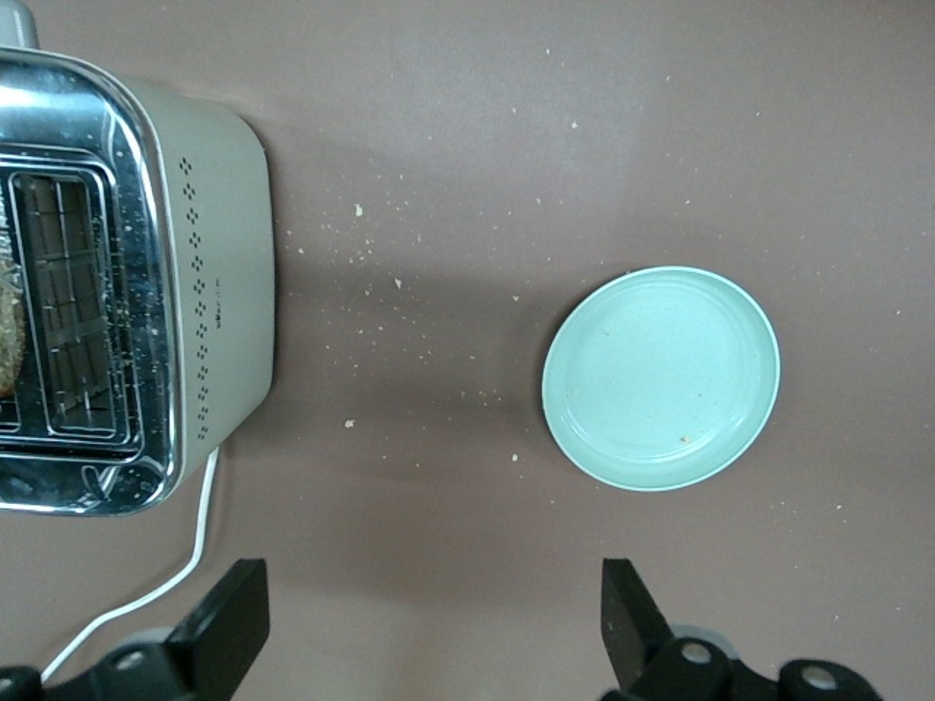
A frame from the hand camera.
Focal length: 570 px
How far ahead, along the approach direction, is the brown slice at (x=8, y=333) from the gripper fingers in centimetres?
Something like 13.7 centimeters.
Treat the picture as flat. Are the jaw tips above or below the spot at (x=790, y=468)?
In the picture, the jaw tips are below the spot at (x=790, y=468).
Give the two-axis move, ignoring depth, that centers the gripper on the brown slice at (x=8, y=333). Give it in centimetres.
23.5 centimeters left and 6.3 centimeters up to line up with the brown slice at (x=8, y=333).
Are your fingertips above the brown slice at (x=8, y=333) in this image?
No.
